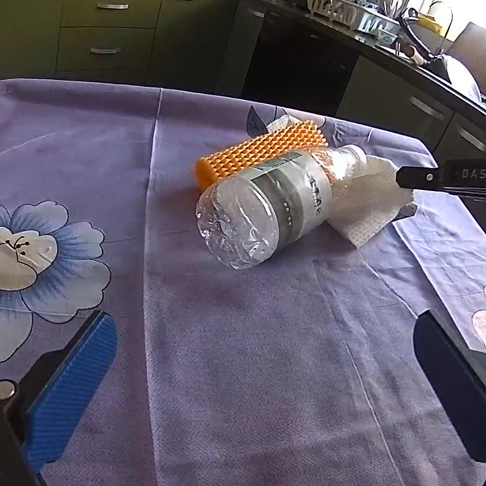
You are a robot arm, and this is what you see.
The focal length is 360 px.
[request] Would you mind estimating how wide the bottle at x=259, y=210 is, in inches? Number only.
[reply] 2.4
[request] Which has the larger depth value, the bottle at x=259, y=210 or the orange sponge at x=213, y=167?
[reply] orange sponge
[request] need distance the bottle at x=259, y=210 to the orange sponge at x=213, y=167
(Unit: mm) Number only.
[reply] 78
